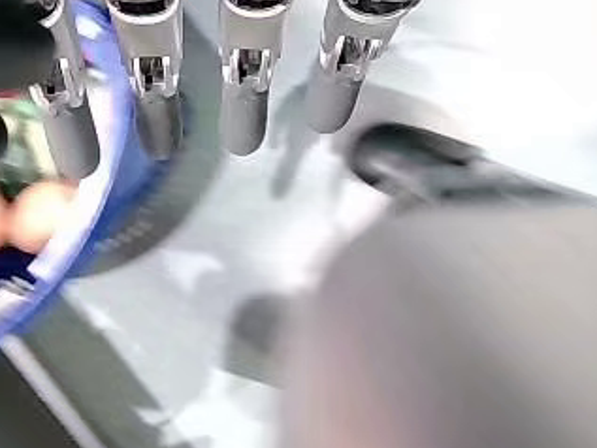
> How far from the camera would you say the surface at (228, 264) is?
The camera is 69.5 cm from the surface at (228, 264).
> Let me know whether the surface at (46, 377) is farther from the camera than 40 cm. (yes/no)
yes
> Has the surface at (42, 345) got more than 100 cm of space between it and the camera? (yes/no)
no
